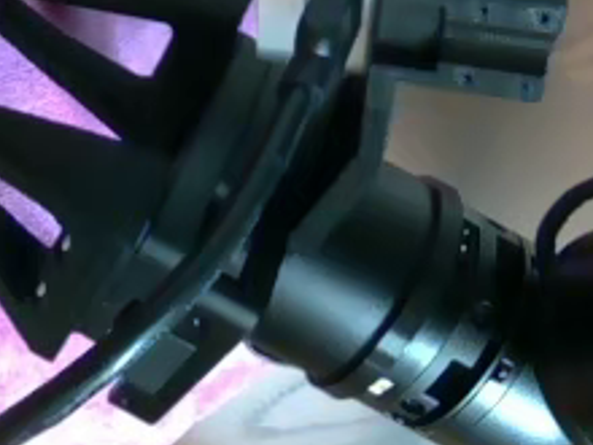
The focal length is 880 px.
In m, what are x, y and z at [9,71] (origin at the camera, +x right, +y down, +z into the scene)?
(-0.093, -0.049, 0.272)

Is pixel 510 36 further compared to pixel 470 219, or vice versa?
pixel 470 219

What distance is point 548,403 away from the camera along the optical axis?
0.640 feet

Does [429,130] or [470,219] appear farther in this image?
[429,130]

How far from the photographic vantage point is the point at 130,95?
239 mm

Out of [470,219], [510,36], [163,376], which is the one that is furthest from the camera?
[470,219]

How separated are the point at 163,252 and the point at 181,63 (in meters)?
0.07

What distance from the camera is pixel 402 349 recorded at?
205mm

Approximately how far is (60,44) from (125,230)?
9.0 cm

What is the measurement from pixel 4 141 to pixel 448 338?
107mm

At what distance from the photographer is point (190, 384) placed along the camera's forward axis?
19.5cm

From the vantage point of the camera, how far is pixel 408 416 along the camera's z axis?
221 millimetres

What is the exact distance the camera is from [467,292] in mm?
207

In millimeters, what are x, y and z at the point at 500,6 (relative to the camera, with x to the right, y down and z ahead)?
(31, -34, 145)

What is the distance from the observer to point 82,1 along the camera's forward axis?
21.8cm

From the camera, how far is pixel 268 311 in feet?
0.67

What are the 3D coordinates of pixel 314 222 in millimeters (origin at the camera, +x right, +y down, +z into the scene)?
(3, 0, 181)

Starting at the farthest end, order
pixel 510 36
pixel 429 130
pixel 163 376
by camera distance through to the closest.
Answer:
pixel 429 130 → pixel 163 376 → pixel 510 36

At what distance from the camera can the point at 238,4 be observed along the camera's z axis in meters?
0.22

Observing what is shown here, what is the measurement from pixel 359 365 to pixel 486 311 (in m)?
0.03

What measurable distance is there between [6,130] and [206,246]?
5.4 cm
